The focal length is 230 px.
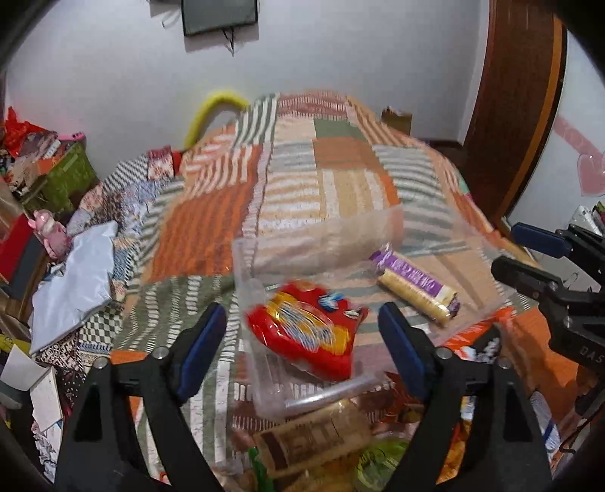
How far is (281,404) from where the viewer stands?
110 millimetres

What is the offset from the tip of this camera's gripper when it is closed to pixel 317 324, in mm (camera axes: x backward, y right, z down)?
(-27, 10, 22)

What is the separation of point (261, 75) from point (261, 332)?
4.673 feet

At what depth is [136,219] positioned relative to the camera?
2.131 ft

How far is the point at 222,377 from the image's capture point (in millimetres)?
183

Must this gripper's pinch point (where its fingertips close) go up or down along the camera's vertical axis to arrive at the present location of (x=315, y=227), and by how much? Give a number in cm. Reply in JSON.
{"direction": "up", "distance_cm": 5.5}

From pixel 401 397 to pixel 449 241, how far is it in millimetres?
269

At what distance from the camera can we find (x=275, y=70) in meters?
1.081

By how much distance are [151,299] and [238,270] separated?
6.54 inches

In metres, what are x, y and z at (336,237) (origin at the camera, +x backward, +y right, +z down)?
(-0.278, 0.040, -0.008)

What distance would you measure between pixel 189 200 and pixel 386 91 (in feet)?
5.240

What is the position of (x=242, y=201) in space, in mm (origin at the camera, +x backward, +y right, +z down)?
(-322, -87, -61)

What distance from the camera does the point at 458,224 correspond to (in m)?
0.341

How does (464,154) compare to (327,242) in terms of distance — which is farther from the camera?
(464,154)

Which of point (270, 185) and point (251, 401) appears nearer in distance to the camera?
point (251, 401)

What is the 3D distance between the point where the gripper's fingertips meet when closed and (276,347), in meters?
0.034

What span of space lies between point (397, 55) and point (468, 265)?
163.2cm

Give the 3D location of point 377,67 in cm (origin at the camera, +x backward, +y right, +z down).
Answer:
(-117.2, 50.0, -119.0)

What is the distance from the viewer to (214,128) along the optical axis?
4.085 ft

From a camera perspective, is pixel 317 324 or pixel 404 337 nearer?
pixel 404 337

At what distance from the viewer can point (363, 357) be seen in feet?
0.633

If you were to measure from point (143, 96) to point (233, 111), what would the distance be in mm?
599

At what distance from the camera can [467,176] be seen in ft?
5.135

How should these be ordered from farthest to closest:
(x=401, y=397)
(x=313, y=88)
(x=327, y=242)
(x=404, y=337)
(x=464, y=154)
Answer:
(x=464, y=154)
(x=313, y=88)
(x=327, y=242)
(x=401, y=397)
(x=404, y=337)

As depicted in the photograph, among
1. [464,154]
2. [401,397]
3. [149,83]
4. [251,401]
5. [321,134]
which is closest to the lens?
[401,397]

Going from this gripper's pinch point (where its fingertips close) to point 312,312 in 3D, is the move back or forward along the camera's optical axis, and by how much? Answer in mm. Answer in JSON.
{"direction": "forward", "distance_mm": 36}

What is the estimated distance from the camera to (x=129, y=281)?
44.6 cm
